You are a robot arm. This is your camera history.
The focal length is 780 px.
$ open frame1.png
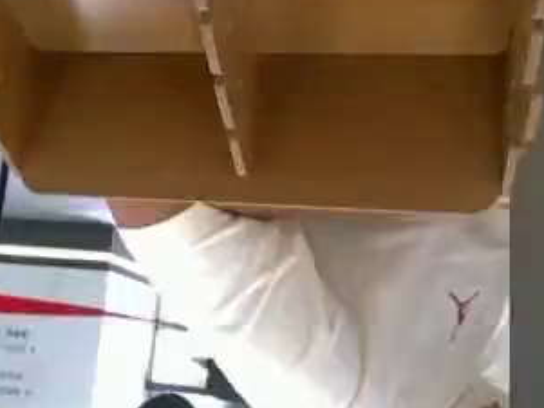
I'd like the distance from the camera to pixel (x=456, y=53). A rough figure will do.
30 centimeters
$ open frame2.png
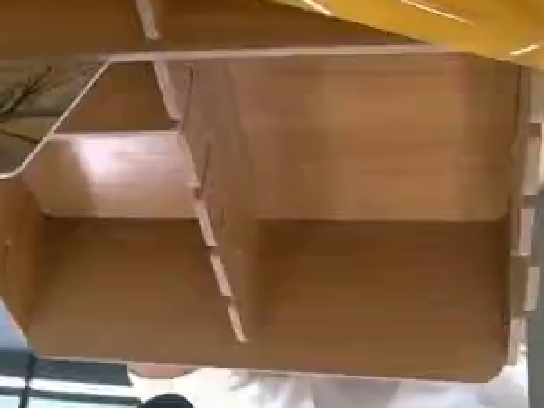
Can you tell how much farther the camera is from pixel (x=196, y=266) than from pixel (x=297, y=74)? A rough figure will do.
5 centimeters
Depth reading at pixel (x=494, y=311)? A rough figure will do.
28 centimeters
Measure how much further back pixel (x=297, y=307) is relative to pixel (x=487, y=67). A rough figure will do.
5 centimeters
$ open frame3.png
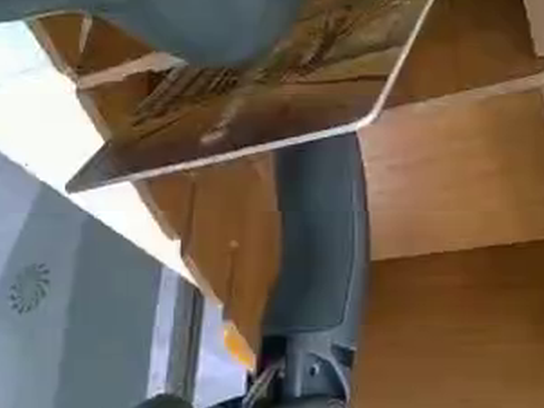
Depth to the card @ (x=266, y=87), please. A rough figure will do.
13 centimeters
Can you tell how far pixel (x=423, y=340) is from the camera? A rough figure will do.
23 centimeters
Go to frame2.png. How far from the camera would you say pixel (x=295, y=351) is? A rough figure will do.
29 centimeters
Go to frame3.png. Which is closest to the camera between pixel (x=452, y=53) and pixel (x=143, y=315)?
pixel (x=452, y=53)
